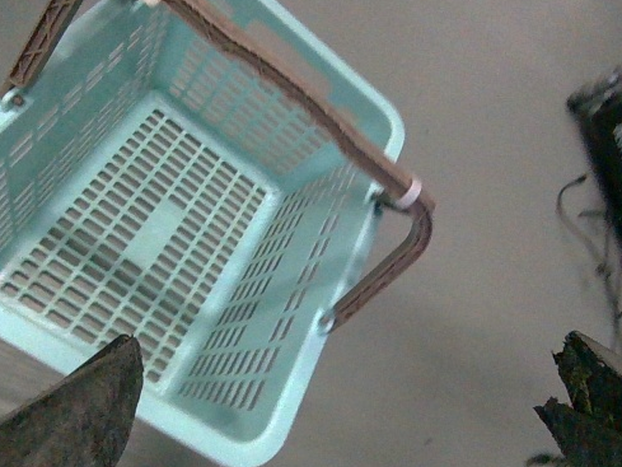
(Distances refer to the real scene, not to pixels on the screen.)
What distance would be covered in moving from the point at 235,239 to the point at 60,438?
0.525m

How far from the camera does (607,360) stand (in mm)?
85

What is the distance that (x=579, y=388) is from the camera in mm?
92

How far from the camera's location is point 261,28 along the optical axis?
1.592ft

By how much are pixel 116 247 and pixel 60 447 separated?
47.6 centimetres

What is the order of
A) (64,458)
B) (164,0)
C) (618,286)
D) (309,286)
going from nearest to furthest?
(64,458)
(164,0)
(309,286)
(618,286)

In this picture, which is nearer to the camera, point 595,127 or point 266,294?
point 266,294

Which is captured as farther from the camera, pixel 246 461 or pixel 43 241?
pixel 43 241

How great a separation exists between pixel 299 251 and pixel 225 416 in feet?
0.566

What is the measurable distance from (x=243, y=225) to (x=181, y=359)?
174mm

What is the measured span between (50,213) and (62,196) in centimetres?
2.2

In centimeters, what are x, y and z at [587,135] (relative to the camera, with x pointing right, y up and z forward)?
(62.1, 22.0, 115.7)

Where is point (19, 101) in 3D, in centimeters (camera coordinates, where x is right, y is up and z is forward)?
(-18.1, 8.2, 31.0)

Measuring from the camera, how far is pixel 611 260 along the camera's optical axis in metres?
1.045

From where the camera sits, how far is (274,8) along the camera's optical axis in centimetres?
47.7

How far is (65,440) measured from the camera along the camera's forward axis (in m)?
0.074

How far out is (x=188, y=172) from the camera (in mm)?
591

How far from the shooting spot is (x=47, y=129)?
14.73 inches

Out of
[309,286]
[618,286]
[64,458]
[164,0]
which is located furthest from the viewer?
[618,286]

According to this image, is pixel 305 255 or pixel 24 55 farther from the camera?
pixel 305 255

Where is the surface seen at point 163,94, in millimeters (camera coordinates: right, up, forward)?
(-172, 161, 587)

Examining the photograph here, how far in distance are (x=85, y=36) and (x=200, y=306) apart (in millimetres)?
297

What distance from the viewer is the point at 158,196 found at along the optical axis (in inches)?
22.08
